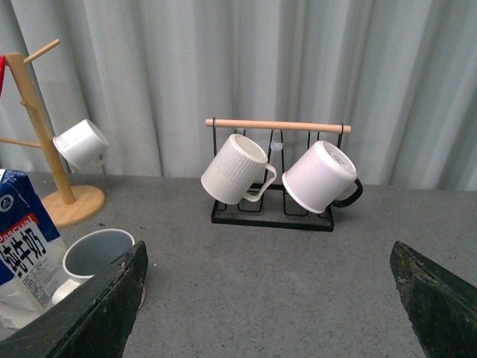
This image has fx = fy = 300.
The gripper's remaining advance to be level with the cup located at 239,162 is 14 inches.
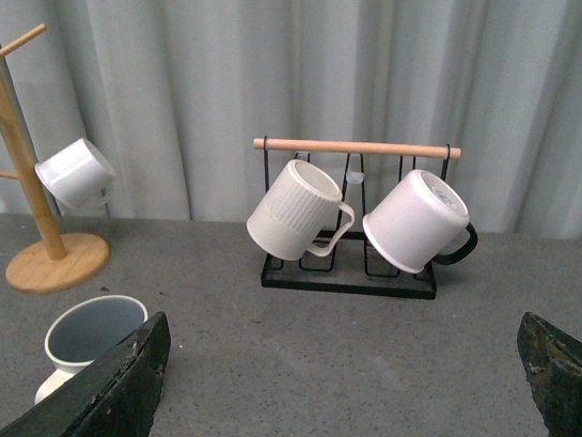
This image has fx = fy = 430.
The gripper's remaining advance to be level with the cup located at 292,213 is 14 inches.
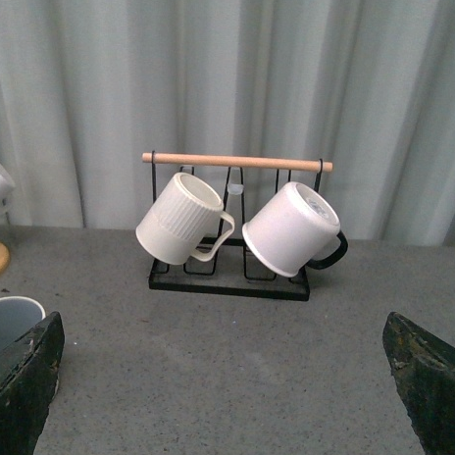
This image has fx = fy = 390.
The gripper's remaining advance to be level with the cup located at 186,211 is 14 inches.
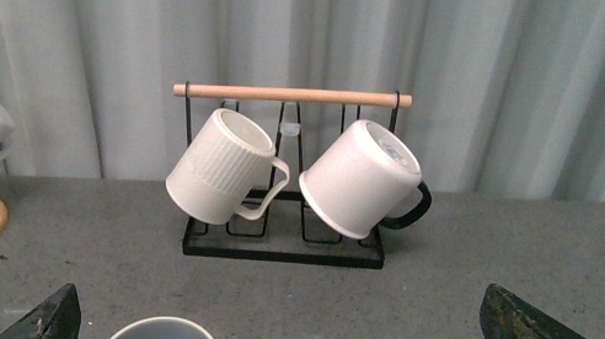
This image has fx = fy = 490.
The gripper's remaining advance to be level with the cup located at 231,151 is 14 inches.
